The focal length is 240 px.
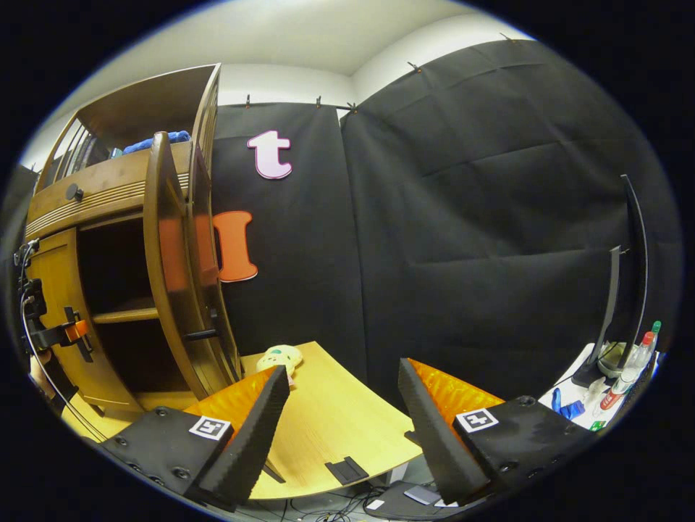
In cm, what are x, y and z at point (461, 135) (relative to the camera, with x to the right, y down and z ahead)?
(41.1, -50.7, 63.4)

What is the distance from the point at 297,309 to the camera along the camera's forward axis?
40.35 inches

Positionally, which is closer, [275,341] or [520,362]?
[520,362]

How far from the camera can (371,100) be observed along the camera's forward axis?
3.086ft

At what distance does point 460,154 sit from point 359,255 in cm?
70.0

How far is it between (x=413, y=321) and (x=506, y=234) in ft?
1.748

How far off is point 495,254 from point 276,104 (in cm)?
130.6

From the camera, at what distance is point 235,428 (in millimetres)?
62

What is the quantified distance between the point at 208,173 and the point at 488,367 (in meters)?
1.250

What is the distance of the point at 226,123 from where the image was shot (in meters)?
0.830

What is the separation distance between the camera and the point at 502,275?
603 mm

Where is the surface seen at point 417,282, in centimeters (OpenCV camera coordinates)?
(27.6, 9.4, 87.5)

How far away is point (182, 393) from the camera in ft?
1.341

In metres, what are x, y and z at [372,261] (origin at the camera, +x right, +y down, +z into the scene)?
(0.116, 0.002, 1.063)

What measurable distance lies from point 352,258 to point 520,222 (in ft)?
2.524

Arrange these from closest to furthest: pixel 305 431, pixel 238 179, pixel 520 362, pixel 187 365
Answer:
pixel 187 365 → pixel 305 431 → pixel 520 362 → pixel 238 179

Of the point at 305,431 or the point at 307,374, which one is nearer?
the point at 305,431

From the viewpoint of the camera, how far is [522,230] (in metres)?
0.537

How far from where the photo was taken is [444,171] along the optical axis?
28.78 inches

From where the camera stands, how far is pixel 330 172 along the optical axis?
107.1 centimetres

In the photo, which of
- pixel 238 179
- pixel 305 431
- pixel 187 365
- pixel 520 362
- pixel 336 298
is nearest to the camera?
pixel 187 365

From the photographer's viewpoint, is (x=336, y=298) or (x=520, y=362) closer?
(x=520, y=362)

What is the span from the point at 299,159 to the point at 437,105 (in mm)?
700
